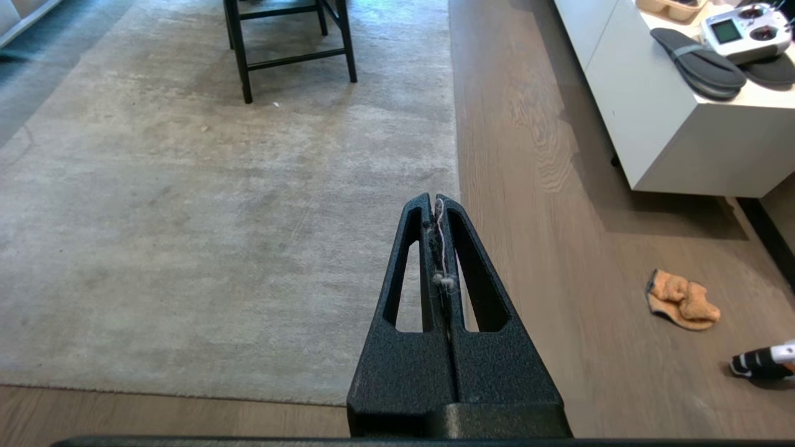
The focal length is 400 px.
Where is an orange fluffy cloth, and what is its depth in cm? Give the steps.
Location: (674, 293)
Edge pixels: (673, 321), (692, 281)
Span in the image = √((692 − 673)² + (321 − 281)²) = 44 px
Actual span ≈ 11.5 cm
Depth = focal length × actual span ÷ span in the image = 400 × 11.5 ÷ 44 = 104.5 cm
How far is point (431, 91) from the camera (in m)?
1.528
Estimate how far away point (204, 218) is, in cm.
112.6
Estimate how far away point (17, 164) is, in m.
1.208
